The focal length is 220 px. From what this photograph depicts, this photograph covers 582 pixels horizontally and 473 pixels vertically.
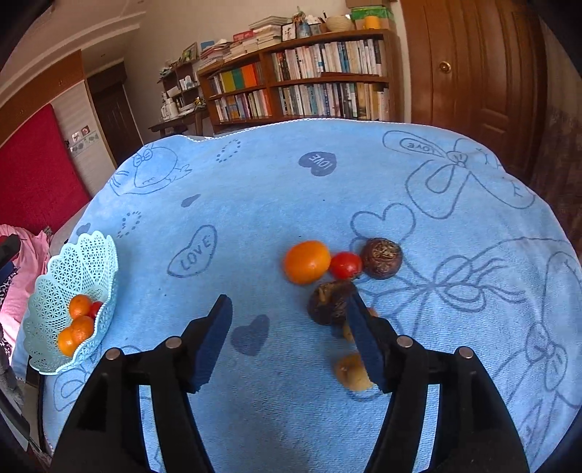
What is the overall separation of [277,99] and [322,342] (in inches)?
62.32

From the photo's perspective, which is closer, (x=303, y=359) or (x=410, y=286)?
(x=303, y=359)

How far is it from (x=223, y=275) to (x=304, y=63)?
1.385 metres

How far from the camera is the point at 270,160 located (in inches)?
14.95

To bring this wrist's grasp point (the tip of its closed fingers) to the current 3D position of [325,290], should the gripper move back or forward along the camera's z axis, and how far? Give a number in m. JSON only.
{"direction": "forward", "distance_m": 0.026}

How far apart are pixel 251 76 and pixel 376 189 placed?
1.637 metres

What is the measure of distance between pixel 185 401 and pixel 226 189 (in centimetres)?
32.3

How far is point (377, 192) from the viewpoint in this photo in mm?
266

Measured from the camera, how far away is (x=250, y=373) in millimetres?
146

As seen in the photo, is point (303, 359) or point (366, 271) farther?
point (366, 271)

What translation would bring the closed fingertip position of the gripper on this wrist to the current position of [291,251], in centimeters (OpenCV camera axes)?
(0.1, -2.7, 6.3)

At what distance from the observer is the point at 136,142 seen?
4.225m

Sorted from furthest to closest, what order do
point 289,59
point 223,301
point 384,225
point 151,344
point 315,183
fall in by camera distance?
point 289,59 → point 315,183 → point 384,225 → point 151,344 → point 223,301

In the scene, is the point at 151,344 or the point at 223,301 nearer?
the point at 223,301

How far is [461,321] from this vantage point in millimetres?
136

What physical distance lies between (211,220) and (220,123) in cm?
190.9

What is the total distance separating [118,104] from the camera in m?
3.421

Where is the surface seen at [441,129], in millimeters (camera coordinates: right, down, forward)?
(330, -239, 359)

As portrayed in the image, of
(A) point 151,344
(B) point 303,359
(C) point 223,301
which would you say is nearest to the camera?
(C) point 223,301

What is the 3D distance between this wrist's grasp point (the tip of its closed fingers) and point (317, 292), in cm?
3.5

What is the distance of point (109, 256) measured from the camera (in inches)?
9.21

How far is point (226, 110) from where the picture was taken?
1702 millimetres

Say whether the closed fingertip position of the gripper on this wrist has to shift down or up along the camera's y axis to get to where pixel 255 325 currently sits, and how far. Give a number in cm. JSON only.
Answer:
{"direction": "down", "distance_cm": 3.5}

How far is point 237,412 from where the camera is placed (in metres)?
0.124

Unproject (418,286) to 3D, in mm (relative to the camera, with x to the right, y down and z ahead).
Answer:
(113, 40, 170)

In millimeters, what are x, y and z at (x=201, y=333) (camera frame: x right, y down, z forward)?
(-35, 38, 80)

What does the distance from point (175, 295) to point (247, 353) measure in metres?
0.106
